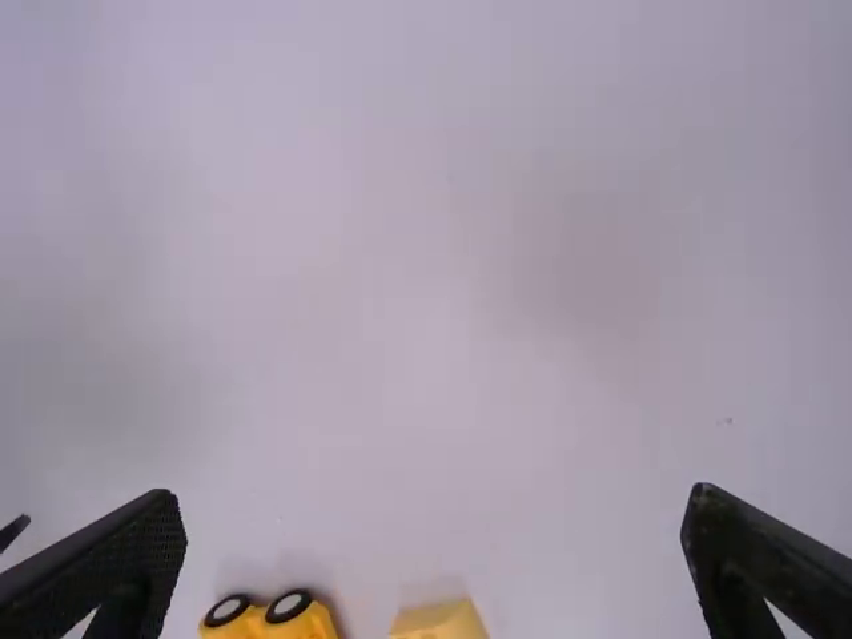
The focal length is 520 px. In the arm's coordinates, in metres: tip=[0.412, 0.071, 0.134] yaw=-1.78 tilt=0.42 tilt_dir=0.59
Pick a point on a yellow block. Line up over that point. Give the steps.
Yellow block: pixel (439, 621)
Where the gripper would land: (537, 342)
Error right in the picture ≈ -0.048 m
Error up in the picture ≈ -0.156 m
Picture right, in the arm's axes = (cos(yaw), sin(yaw)) = (cos(-1.78), sin(-1.78)) = (-0.208, -0.978)
Picture up, in the arm's axes = (-sin(yaw), cos(yaw)) = (0.978, -0.208)
Move = error right × picture right + error up × picture up = -0.048 × (-0.208, -0.978) + (-0.156) × (0.978, -0.208) = (-0.143, 0.079) m
New position = tip + move = (0.412, 0.071) + (-0.143, 0.079) = (0.269, 0.150) m
Length of the move = √((-0.143)² + 0.079²) = 0.163 m
Lined up before moving (within 0.02 m)? 0.163 ≥ 0.02, so no
